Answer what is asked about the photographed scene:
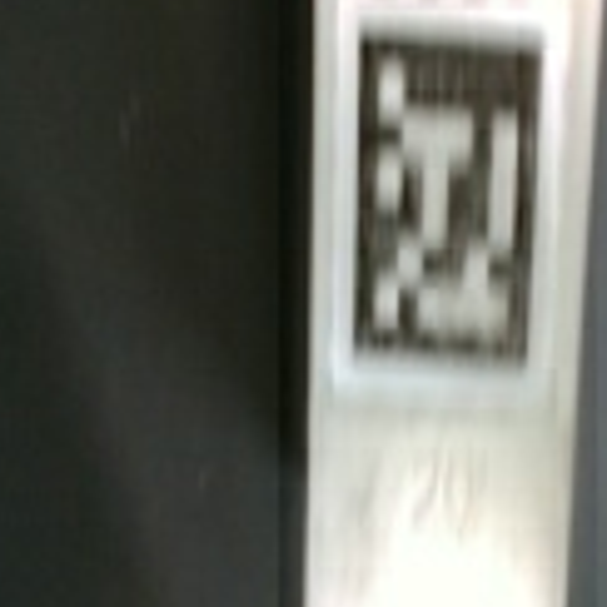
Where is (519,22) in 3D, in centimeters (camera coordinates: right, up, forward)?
(2.2, 1.7, 8.0)

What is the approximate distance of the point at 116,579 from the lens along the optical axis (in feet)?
0.411

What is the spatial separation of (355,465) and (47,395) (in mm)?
55

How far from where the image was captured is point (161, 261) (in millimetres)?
118

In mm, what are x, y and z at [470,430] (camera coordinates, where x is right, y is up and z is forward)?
(19, -8, 86)

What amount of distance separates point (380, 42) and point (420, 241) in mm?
13

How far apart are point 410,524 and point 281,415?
35mm

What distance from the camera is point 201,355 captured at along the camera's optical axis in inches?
4.71

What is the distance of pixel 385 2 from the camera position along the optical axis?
81mm

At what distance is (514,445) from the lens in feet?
0.282

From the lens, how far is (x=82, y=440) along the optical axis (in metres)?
0.123

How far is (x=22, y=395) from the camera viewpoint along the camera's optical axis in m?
0.122

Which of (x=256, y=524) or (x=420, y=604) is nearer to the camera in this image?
(x=420, y=604)

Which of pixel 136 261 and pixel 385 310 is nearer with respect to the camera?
pixel 385 310

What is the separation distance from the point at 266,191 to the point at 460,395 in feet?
0.131

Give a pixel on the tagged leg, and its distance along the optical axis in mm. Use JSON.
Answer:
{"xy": [465, 221], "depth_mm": 84}

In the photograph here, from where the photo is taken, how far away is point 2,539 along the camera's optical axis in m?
0.126
